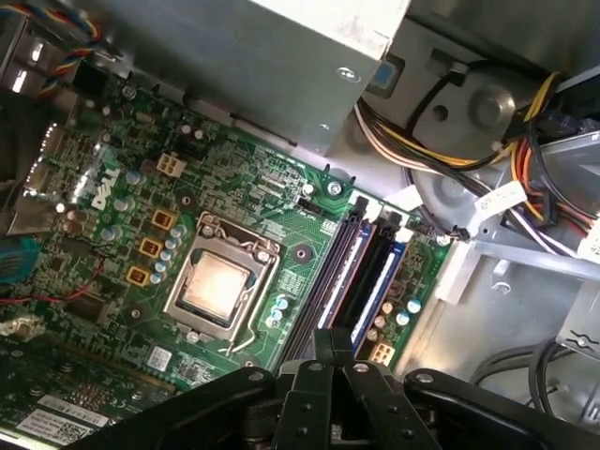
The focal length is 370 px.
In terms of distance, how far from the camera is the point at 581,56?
0.597 feet

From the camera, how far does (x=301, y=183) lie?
218mm

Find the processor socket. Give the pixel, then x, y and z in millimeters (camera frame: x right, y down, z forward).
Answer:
[217,286], at (-48, 33, 216)

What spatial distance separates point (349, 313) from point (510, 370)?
5.10 inches

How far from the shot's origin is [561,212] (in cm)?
21.9

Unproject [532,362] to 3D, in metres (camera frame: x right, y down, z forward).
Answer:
(0.140, 0.080, 0.221)

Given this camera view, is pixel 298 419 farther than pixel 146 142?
No

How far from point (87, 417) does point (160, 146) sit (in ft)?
0.47

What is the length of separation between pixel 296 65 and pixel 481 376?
228 mm

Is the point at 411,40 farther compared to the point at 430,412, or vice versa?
the point at 411,40

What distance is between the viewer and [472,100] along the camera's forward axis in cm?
22.8

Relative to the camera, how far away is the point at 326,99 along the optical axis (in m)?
0.12

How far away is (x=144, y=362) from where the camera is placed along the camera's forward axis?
8.80 inches

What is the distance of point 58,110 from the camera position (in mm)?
181

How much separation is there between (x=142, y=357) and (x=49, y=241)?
0.09 meters

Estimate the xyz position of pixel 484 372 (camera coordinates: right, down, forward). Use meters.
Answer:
(0.118, 0.092, 0.236)

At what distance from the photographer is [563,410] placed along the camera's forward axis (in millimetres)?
245
